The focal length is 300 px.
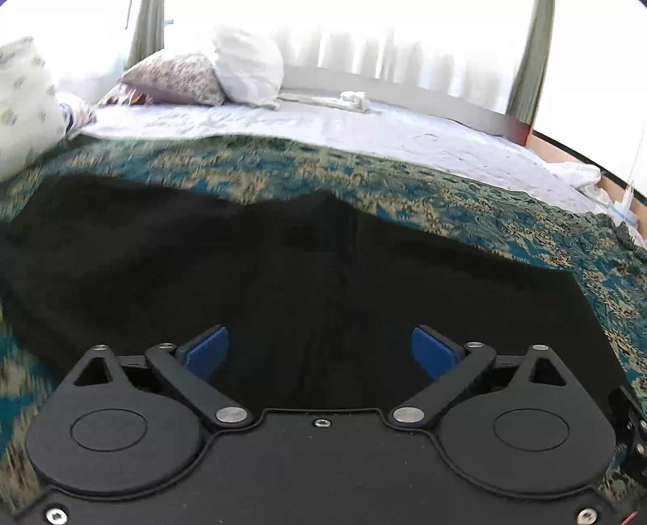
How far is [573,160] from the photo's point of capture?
39.94 inches

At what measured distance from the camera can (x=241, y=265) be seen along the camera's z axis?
23.0 cm

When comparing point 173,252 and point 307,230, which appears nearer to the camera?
point 173,252

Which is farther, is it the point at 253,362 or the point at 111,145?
the point at 111,145

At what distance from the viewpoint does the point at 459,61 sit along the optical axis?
51.70 inches

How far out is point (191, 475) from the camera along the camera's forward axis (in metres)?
0.039

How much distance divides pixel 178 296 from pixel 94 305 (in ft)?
0.211

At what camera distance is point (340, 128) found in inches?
30.16

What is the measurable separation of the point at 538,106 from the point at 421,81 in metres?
0.721

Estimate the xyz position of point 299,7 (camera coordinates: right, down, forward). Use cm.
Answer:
(-12.4, -130.2, 119.5)

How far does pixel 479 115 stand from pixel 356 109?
0.913m

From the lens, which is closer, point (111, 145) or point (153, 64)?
point (111, 145)

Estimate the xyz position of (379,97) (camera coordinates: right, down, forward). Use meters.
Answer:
(0.309, -0.851, 1.460)

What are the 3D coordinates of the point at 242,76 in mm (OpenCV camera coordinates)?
(-262, -580, 838)

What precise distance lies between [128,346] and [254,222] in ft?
0.508

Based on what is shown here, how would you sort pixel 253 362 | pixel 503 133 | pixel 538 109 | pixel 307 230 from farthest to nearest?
pixel 503 133 > pixel 538 109 > pixel 307 230 > pixel 253 362

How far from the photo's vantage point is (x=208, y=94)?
866 mm

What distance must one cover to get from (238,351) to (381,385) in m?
0.089

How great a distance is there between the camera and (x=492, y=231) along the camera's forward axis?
380mm

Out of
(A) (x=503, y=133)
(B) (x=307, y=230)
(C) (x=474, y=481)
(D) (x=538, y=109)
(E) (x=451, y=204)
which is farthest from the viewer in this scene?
(A) (x=503, y=133)

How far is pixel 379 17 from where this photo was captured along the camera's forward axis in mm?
1202

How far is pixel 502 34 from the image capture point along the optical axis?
1164mm

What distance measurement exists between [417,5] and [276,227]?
167.3 centimetres
